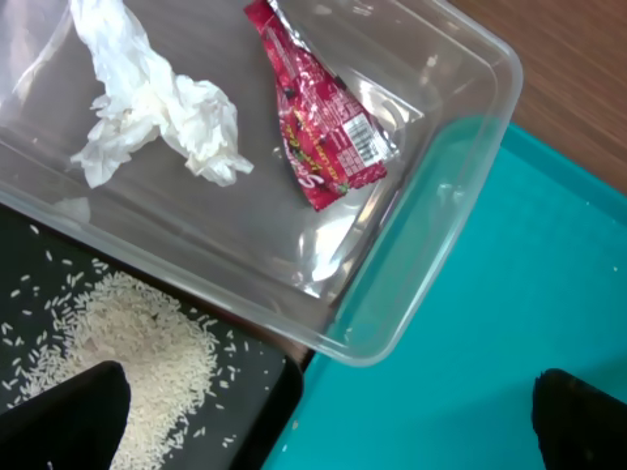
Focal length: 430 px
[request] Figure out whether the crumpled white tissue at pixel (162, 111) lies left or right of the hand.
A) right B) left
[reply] B
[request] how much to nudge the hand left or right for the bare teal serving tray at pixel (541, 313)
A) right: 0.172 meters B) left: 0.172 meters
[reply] A
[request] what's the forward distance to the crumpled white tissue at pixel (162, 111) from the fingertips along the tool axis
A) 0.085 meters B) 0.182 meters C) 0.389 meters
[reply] B
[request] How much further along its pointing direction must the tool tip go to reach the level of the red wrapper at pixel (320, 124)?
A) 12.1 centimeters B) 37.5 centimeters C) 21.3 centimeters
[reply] C
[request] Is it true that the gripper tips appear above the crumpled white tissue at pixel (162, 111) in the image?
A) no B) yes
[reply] A
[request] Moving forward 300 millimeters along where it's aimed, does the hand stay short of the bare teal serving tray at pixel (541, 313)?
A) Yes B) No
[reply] B
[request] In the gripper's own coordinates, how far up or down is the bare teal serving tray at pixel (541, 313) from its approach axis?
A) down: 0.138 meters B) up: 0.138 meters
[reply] A
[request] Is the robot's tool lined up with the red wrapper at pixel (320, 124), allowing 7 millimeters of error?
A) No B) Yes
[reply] A
